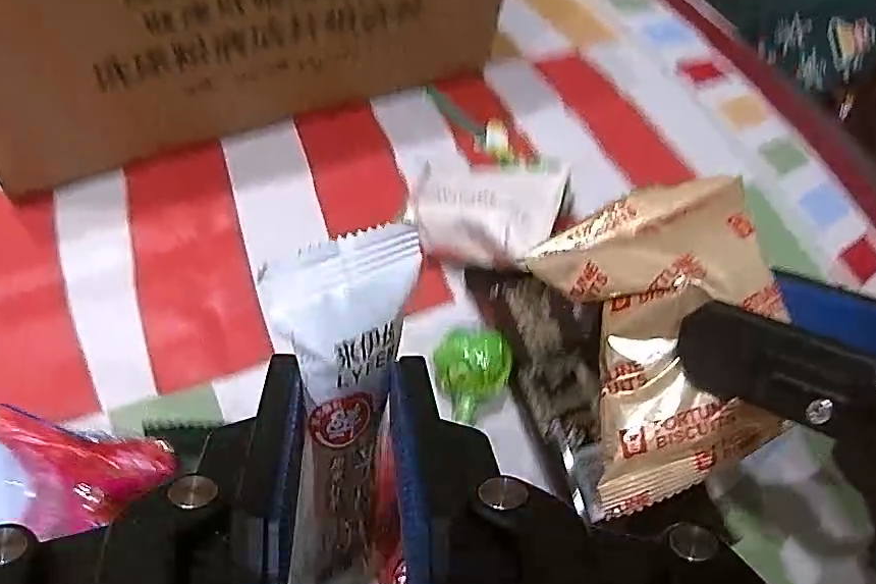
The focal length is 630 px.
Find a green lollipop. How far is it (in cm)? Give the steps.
Location: (475, 358)
Opposite edges: (446, 392), (498, 333)
Apparent size = √((498 − 446)² + (392 − 333)²) = 79 px
Actual size ≈ 2.6 cm
Depth = focal length × actual size / apparent size = 630 × 2.6 / 79 = 20.7 cm
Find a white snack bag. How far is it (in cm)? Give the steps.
Location: (475, 215)
Opposite edges: (409, 214), (557, 215)
Apparent size = √((557 − 409)² + (215 − 214)²) = 148 px
Actual size ≈ 5.2 cm
Depth = focal length × actual size / apparent size = 630 × 5.2 / 148 = 22.1 cm
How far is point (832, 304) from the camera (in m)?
0.11
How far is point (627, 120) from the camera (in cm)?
29.4
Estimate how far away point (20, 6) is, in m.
0.17
